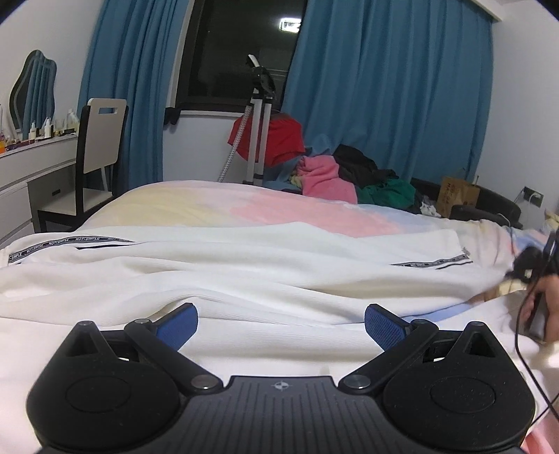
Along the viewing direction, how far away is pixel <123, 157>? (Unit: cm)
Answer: It's roughly 151.6 cm from the lens.
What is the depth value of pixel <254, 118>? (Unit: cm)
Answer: Somewhere near 109.5 cm.
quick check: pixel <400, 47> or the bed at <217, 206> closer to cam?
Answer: The bed at <217, 206> sits closer.
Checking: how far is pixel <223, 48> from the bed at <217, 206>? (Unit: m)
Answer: 1.633 m
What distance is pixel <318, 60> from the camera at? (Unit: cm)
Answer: 139.3 cm, roughly.
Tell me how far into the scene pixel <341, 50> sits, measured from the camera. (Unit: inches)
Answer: It's about 53.8 in away.
